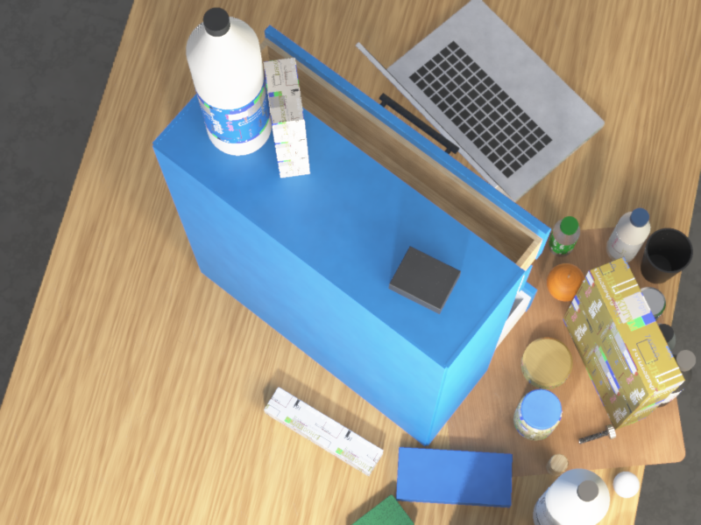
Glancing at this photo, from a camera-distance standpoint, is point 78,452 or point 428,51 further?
point 428,51

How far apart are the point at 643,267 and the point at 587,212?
14.9cm

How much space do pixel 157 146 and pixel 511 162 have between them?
820 mm

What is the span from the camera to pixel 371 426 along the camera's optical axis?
7.747ft

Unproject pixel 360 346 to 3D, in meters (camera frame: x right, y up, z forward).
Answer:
(0.015, -0.123, 2.032)

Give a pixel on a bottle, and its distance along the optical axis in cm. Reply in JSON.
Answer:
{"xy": [628, 234], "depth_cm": 231.8}

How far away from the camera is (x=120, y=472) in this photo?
234.2 centimetres

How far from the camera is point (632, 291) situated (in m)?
2.12

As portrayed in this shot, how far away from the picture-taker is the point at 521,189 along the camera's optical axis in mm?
2472

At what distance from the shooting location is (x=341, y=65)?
8.398 feet

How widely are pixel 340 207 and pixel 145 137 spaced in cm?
77.6

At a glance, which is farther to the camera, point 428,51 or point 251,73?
point 428,51

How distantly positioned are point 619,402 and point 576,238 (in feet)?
0.97

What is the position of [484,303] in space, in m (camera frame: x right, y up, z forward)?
(0.174, -0.053, 1.809)

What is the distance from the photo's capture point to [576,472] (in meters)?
2.09

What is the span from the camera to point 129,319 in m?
2.42

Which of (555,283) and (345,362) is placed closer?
(345,362)

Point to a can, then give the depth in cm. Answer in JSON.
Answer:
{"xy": [547, 363], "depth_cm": 235.5}

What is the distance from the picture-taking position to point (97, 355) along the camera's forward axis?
2.40 metres
